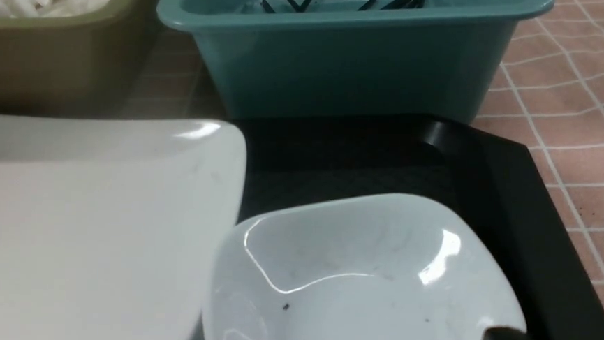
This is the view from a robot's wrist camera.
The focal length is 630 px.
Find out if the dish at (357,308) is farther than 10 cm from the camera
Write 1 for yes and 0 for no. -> 1
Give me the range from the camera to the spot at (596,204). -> Roughly 35.1 cm from the viewpoint.
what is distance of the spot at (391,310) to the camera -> It's roughly 29.8 cm from the lens.
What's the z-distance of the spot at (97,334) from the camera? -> About 30.0 cm from the camera.
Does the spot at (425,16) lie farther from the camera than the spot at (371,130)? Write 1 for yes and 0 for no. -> 0
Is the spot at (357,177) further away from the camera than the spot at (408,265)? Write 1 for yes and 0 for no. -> 1
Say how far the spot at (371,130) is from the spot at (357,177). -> Looks like 4.4 cm.
